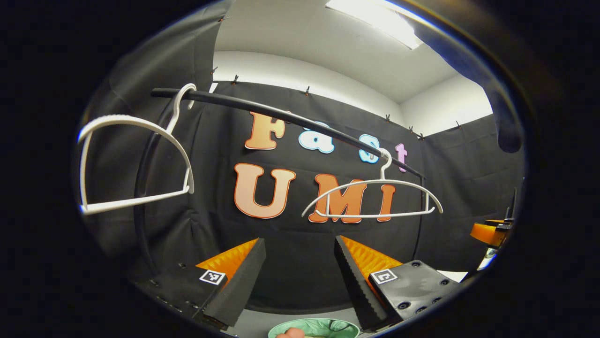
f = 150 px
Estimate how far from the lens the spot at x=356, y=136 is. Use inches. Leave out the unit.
36.9
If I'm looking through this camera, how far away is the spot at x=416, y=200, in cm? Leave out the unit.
88.6
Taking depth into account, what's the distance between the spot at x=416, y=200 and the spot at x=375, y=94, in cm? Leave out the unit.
190.8
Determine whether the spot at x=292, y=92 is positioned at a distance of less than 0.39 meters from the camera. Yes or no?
no
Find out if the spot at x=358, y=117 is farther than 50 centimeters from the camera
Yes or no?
yes
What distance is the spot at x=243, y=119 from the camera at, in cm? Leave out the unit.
82.8
